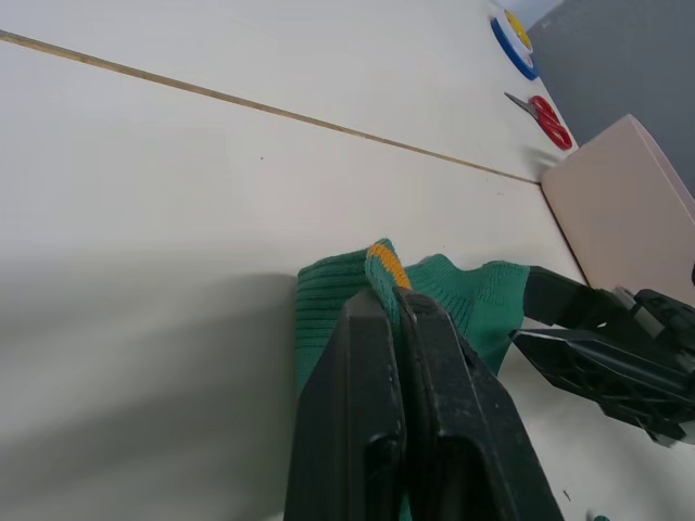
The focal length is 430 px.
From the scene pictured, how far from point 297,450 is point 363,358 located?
0.64 inches

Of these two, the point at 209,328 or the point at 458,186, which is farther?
the point at 458,186

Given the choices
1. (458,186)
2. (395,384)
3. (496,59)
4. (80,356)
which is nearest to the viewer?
(395,384)

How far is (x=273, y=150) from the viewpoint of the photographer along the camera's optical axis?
0.649ft

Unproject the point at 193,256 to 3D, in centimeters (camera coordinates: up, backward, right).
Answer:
(0.1, -14.7, -5.3)

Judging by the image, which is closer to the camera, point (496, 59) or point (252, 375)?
point (252, 375)

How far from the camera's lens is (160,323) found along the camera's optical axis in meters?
0.130

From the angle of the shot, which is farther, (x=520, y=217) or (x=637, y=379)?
(x=520, y=217)

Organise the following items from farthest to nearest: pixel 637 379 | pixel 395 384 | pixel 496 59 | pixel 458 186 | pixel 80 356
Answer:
pixel 496 59
pixel 458 186
pixel 637 379
pixel 80 356
pixel 395 384

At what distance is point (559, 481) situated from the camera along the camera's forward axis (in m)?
0.230

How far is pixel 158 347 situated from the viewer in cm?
12.7

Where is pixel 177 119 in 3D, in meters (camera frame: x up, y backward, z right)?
(0.056, -0.170, -0.068)

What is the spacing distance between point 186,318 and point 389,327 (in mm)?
86

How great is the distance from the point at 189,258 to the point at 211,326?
0.080ft

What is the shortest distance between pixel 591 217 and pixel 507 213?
120 mm

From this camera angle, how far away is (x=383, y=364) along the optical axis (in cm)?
6.5

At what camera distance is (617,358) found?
0.169 meters

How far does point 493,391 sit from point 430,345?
12mm

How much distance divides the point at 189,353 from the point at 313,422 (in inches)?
3.29

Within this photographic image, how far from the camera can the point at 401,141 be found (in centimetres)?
28.0

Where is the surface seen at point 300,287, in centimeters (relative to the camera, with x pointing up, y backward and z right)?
(-0.9, -14.3, -1.6)

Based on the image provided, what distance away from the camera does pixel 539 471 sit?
56 mm

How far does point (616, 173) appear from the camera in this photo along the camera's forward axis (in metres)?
0.402
